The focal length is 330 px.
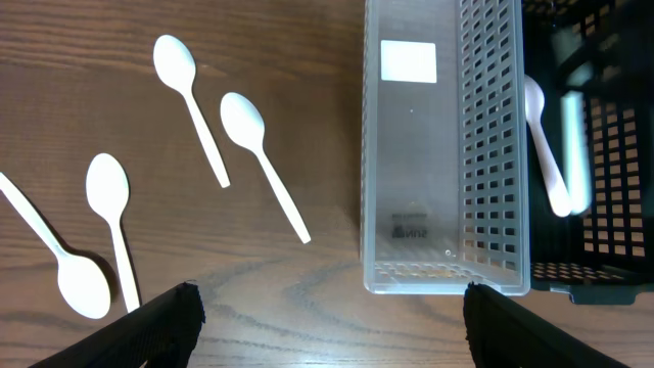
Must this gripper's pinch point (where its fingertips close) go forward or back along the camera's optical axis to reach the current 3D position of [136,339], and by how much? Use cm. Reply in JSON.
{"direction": "back", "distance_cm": 2.8}

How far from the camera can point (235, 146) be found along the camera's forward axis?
330 mm

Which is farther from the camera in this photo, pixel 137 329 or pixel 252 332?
pixel 252 332

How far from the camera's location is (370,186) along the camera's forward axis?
252mm

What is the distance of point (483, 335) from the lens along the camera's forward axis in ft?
0.277

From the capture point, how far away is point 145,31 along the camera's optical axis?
333 mm

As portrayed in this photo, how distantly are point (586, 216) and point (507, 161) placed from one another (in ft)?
0.457

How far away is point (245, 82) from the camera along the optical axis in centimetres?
33.7

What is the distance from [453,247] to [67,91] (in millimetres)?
412

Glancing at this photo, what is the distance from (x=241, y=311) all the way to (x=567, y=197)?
35.1 centimetres

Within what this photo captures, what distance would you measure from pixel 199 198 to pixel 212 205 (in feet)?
0.045

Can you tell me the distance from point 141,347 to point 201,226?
26.4 centimetres

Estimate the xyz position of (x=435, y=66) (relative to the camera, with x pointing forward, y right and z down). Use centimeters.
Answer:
(35.7, 11.4, -12.7)

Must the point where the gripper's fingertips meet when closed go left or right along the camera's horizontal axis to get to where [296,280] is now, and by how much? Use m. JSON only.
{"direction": "left", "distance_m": 0.031}

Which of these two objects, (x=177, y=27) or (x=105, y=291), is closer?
(x=105, y=291)

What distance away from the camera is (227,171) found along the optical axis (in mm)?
327

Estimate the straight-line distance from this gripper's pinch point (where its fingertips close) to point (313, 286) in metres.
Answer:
0.238

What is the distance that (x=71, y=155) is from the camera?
0.314 meters

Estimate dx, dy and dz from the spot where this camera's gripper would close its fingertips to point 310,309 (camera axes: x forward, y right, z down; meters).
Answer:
(0.225, -0.018, 0.087)

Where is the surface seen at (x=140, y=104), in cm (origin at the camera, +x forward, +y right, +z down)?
(32.5, -18.7, -7.8)

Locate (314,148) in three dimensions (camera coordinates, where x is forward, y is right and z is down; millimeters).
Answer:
(337, -16, -36)

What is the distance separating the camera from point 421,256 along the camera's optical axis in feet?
1.100

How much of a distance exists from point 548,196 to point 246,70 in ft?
1.121

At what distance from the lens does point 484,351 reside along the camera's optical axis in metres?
0.084

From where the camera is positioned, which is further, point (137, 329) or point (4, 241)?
point (4, 241)
